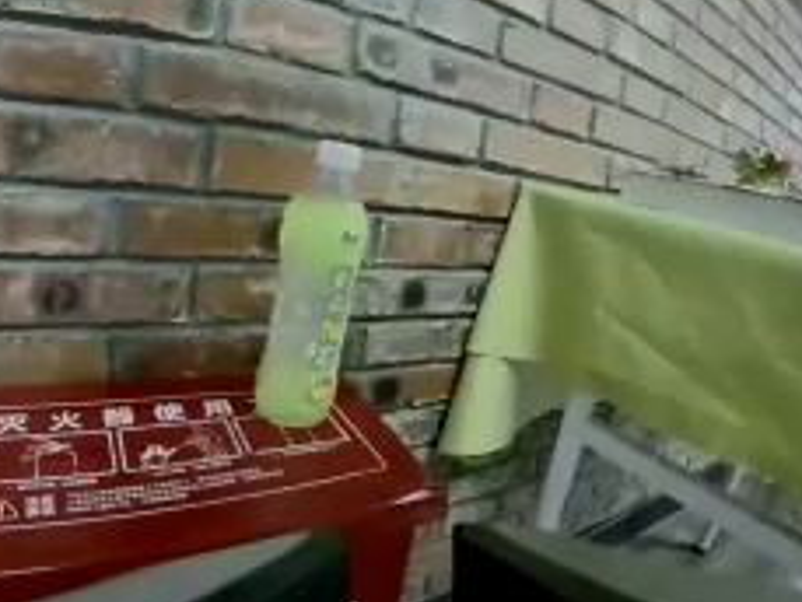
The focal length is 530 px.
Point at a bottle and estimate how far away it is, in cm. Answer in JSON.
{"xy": [323, 229], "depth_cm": 36.3}
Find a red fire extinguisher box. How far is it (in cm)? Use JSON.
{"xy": [36, 488], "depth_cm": 27.9}
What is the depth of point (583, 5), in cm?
59.2
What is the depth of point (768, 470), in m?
0.358
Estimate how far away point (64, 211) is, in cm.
37.0
